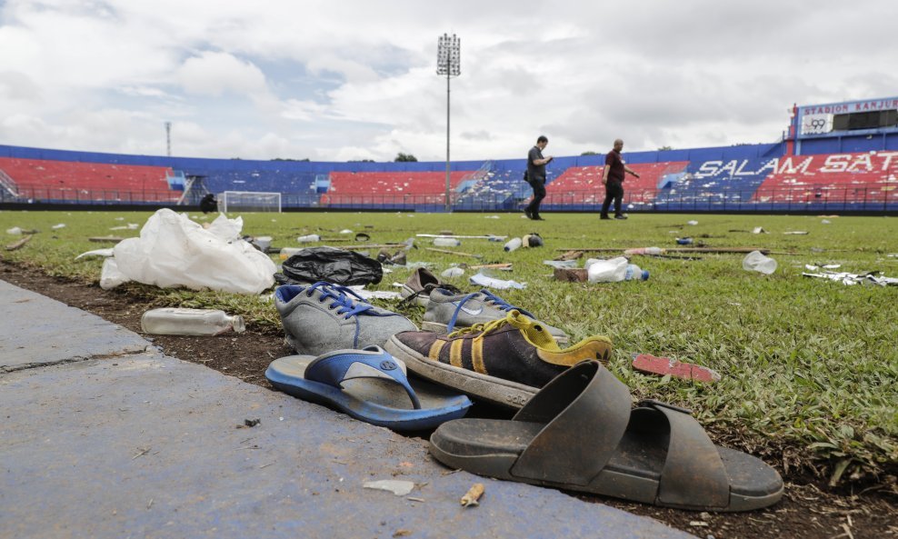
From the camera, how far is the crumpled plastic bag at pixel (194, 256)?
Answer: 47.8 in
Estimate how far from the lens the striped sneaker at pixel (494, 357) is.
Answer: 25.9 in
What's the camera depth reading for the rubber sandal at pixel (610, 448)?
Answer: 20.3 in
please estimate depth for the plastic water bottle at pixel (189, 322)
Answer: 36.1 in
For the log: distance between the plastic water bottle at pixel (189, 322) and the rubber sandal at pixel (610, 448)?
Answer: 24.7 in
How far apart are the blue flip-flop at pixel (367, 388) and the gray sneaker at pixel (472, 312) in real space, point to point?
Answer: 9.4 in
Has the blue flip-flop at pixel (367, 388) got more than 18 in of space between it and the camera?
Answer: yes
